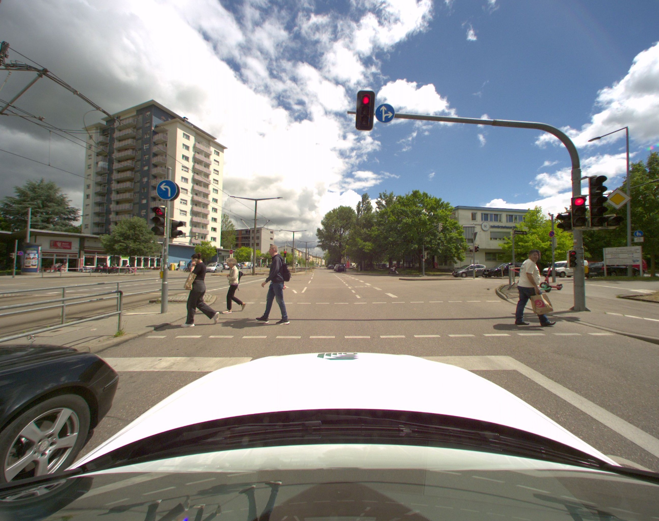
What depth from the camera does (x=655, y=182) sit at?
16.2m

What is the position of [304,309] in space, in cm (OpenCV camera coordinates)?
(-93, 159, 784)

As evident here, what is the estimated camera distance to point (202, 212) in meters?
65.9

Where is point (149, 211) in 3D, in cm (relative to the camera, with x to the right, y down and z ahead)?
(-4561, -1170, 6085)

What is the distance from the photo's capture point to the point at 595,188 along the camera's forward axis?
6.65 metres

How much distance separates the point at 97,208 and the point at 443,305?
295 feet

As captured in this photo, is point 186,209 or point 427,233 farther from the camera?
point 186,209

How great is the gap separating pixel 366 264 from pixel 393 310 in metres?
40.8

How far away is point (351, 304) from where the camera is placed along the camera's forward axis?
856 centimetres

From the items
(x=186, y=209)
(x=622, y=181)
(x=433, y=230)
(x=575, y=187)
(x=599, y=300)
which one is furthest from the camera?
(x=186, y=209)

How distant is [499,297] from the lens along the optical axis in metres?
9.94

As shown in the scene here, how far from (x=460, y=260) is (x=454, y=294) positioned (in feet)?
86.5

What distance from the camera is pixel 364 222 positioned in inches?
2088

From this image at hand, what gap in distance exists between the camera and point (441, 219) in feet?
107

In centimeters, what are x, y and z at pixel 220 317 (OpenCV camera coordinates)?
(-280, 143, 609)

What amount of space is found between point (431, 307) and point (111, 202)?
86.0 m

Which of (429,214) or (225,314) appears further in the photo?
(429,214)

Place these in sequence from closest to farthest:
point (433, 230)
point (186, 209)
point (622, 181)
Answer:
point (622, 181) → point (433, 230) → point (186, 209)

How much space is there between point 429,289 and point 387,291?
2.27 m

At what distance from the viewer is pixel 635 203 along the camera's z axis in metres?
17.0

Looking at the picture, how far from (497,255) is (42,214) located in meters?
92.3

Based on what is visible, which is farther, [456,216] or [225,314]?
[456,216]

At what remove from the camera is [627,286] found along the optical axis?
497 inches
